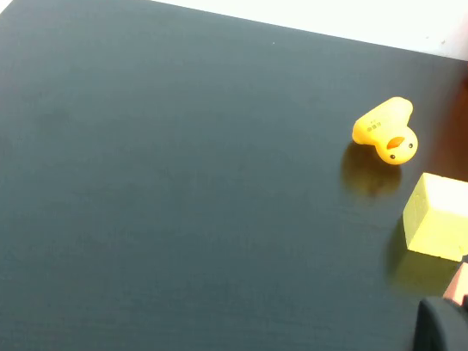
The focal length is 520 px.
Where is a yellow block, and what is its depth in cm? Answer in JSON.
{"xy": [445, 218], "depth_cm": 31.3}
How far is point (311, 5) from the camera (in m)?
0.56
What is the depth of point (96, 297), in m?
0.26
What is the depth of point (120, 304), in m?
0.26
